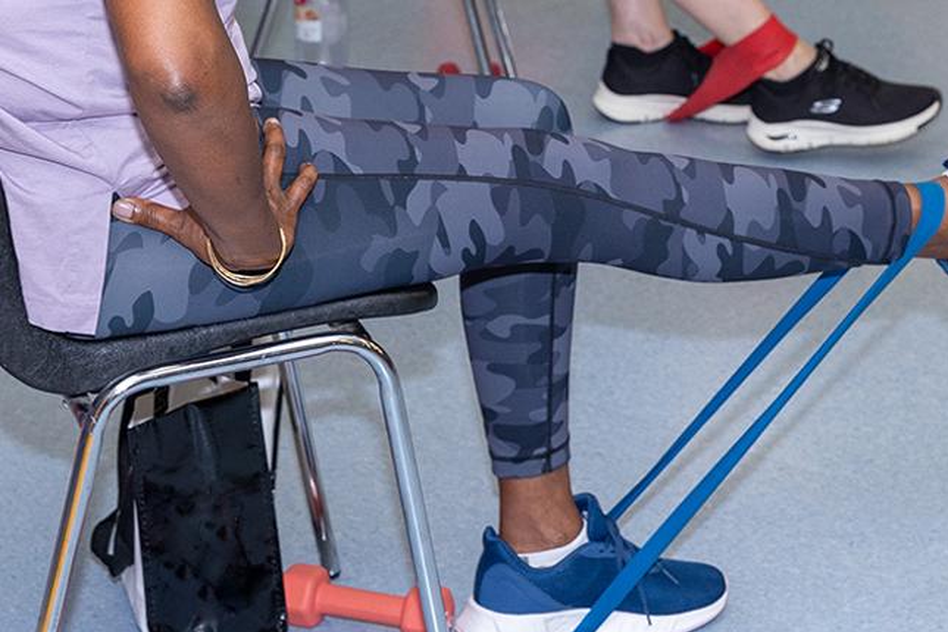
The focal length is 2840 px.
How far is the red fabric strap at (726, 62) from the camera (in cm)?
388.5
